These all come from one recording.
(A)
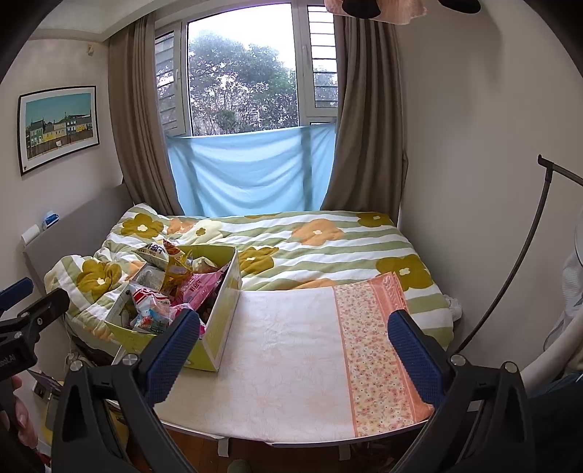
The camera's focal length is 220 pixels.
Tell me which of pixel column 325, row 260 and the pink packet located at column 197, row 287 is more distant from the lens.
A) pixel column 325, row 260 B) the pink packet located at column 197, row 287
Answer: A) pixel column 325, row 260
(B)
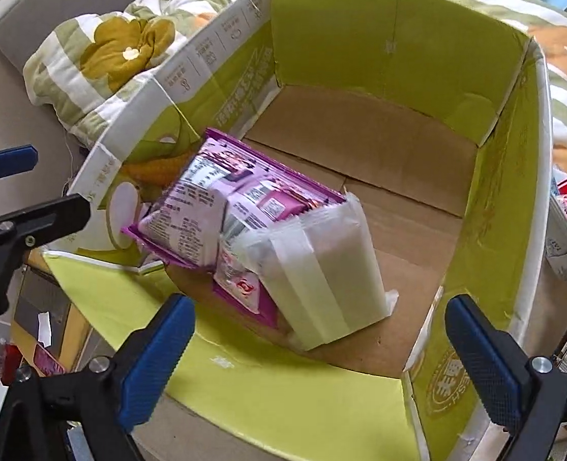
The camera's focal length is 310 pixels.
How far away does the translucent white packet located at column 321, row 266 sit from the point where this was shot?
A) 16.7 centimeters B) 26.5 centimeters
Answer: A) 16.7 centimeters
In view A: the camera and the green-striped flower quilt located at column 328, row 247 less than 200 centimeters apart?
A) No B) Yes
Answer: B) Yes
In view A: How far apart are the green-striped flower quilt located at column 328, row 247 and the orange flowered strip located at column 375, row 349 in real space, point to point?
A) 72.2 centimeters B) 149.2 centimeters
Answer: A) 72.2 centimeters
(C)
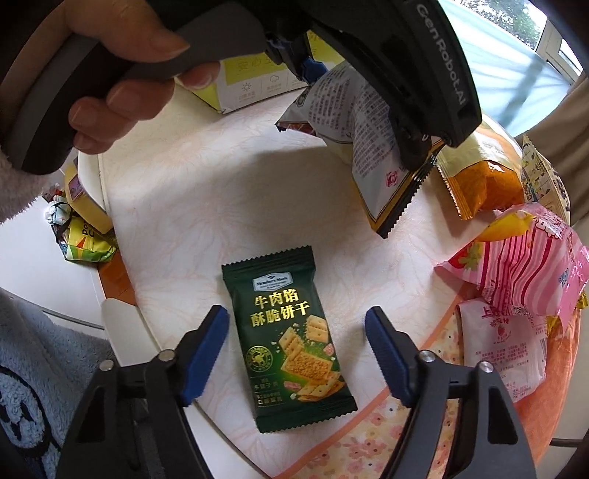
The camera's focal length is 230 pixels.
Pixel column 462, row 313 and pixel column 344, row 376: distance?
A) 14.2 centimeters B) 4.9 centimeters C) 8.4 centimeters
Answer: A) 14.2 centimeters
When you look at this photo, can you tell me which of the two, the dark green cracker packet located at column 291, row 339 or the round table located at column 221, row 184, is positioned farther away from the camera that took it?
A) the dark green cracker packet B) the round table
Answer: B) the round table
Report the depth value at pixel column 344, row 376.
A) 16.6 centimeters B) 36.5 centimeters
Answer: A) 16.6 centimeters
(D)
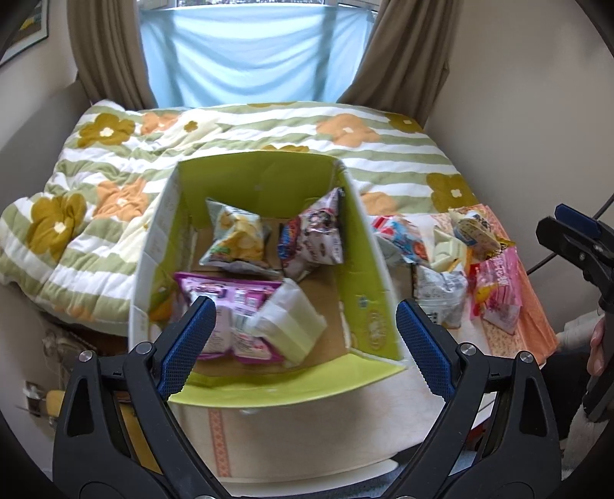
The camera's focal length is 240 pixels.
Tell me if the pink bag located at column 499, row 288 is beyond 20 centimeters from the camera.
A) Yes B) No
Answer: A) Yes
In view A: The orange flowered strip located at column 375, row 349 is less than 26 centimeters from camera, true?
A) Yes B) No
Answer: B) No
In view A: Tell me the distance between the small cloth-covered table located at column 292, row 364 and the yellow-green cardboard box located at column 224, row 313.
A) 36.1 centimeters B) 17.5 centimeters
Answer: B) 17.5 centimeters
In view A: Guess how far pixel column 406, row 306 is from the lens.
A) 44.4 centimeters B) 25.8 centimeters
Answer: A) 44.4 centimeters
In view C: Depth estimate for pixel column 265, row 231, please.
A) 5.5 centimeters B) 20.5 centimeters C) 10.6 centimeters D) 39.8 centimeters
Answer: B) 20.5 centimeters
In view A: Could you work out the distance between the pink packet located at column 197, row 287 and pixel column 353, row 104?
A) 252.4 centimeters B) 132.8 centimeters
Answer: B) 132.8 centimeters
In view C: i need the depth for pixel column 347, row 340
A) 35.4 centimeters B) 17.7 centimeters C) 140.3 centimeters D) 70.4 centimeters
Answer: B) 17.7 centimeters
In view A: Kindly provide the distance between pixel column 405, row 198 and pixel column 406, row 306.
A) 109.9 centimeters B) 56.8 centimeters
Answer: A) 109.9 centimeters
